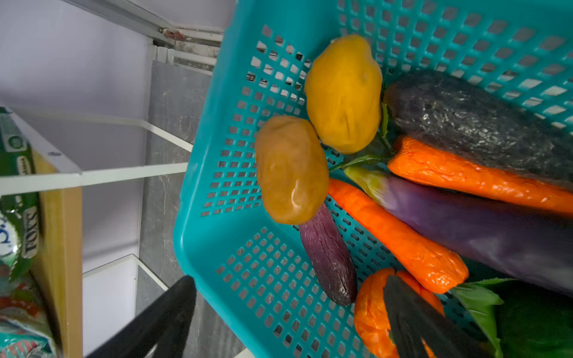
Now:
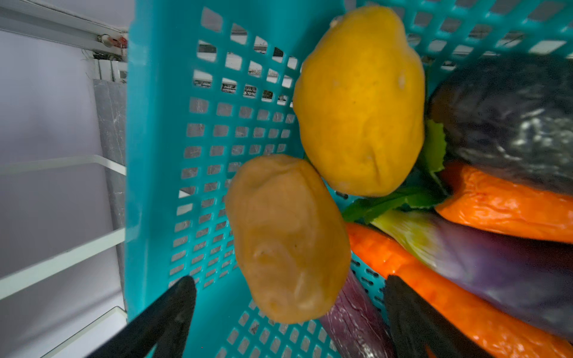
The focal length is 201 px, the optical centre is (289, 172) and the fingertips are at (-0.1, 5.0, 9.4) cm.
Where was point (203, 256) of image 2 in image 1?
[231, 183]
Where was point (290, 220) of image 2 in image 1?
[294, 148]
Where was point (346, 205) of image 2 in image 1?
[333, 168]
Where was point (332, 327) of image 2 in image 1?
[312, 248]
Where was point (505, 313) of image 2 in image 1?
[421, 234]
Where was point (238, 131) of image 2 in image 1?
[268, 99]
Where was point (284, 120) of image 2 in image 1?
[297, 101]
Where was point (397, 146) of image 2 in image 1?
[361, 114]
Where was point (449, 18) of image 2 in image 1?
[394, 46]
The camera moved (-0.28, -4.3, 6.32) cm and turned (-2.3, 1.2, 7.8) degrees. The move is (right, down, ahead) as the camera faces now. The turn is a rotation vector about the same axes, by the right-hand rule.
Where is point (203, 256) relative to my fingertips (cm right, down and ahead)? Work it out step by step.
Same point in image 1: (231, 183)
Lens distortion: small
Without the rotation = (231, 183) rotated by (2.3, -1.2, -7.8) degrees = (228, 183)
Shift in y = 183 - 256 = -73 px
Pixels from centre = 183 - 172 = 11 px
Depth = (focal length * move down - pixels from centre * move ahead) / shift = (201 * (-4.3) - 11 * 6.32) / (-73) = (-864.3 - 69.52) / (-73) = -933.82 / (-73) = 12.8 cm
Right of the camera: about -5.5 cm
Down from the camera: about 5.0 cm
From the fingertips = (right, down, depth) - fingertips = (-5.5, 5.0, 12.8) - (-0.1, 5.0, 9.4) = (-5.4, 0.0, 3.4) cm
Would the fingertips close on that exact spot? no
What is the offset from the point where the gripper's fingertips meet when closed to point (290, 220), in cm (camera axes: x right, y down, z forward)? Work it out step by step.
Same point in image 1: (294, 148)
Lens distortion: small
Without the rotation = (294, 148) rotated by (2.3, -1.2, -7.8) degrees = (286, 140)
Shift in y = 140 - 220 = -80 px
Pixels from centre = 140 - 172 = -32 px
Depth = (focal length * move down - pixels from centre * move ahead) / shift = (201 * (-4.3) - (-32) * 6.32) / (-80) = (-864.3 - (-202.24)) / (-80) = -662.06 / (-80) = 8.3 cm
Right of the camera = (x - centre x) * depth / focal length = (290 - 289) * 8.3 / 201 = 0.0 cm
Down from the camera = (y - centre y) * depth / focal length = (220 - 172) * 8.3 / 201 = 2.0 cm
From the fingertips = (right, down, depth) - fingertips = (0.0, 2.0, 8.3) - (-0.1, 5.0, 9.4) = (0.1, -3.0, -1.1) cm
Would the fingertips close on that exact spot? no
